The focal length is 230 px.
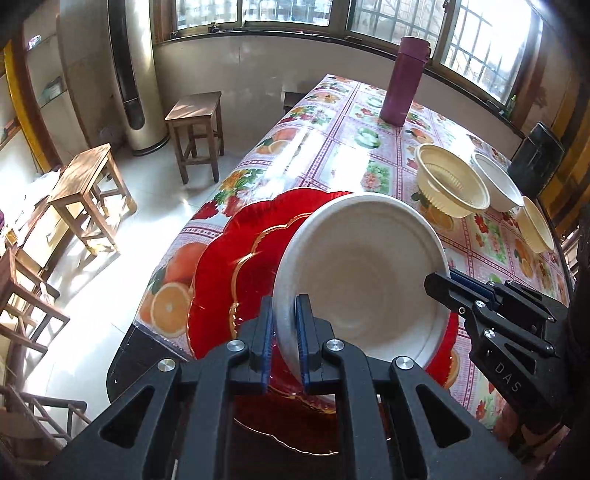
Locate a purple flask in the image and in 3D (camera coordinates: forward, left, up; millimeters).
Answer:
(403, 81), at (335, -250, 333)

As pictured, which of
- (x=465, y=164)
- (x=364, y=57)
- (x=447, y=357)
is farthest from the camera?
(x=364, y=57)

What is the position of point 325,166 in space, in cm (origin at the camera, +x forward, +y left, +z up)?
(29.2, -5.6, 10.1)

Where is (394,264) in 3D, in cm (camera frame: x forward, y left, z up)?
(15.5, -8.2, -1.7)

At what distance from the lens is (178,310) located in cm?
16.5

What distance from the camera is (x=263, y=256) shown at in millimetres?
166

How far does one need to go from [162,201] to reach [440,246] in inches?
55.30

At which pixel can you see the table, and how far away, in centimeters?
(332, 155), 31.0 centimeters

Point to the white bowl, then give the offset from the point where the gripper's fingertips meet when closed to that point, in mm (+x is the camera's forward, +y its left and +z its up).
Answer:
[363, 273], offset (29, -59, 12)

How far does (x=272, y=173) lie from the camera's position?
26.3cm

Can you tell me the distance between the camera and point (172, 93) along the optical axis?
4.634 feet

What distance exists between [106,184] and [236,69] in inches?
48.64

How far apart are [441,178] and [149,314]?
450 millimetres

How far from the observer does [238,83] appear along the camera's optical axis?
1.277 meters

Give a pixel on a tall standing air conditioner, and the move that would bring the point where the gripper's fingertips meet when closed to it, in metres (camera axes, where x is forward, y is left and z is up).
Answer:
(136, 74), offset (0.852, 1.007, 1.179)

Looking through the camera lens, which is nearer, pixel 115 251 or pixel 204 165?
pixel 115 251

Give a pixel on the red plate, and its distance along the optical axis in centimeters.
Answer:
[236,266], 15.6 centimeters

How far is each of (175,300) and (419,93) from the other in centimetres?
146.6

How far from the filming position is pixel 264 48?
1024mm

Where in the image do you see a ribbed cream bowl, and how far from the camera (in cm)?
(451, 181), 30.8 cm

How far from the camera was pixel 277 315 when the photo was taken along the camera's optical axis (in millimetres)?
106

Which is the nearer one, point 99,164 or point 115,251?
point 99,164

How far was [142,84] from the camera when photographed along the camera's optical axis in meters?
1.076
